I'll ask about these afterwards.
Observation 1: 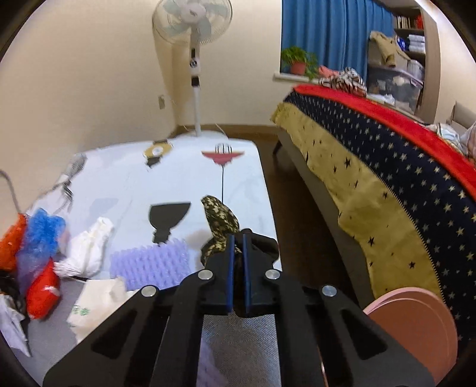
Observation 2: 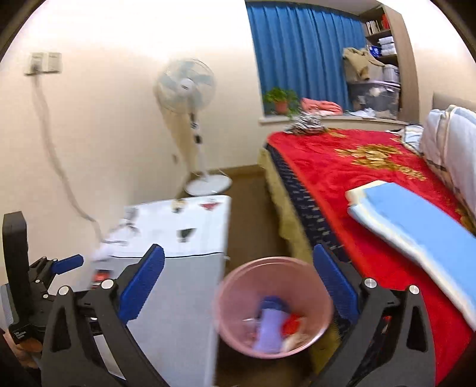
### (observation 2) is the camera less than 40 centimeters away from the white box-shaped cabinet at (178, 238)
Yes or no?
no

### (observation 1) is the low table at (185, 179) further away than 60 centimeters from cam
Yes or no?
no

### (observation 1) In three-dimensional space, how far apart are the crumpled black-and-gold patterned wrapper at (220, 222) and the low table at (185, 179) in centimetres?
The direct distance between the crumpled black-and-gold patterned wrapper at (220, 222) and the low table at (185, 179) works out to 14.9 centimeters.

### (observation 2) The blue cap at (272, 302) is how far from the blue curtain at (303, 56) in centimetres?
The Euclidean distance from the blue curtain at (303, 56) to the blue cap at (272, 302) measures 249.4 centimeters.

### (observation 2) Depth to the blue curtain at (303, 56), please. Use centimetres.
Along the camera's viewing axis, the blue curtain at (303, 56) is 169.1 centimeters out.

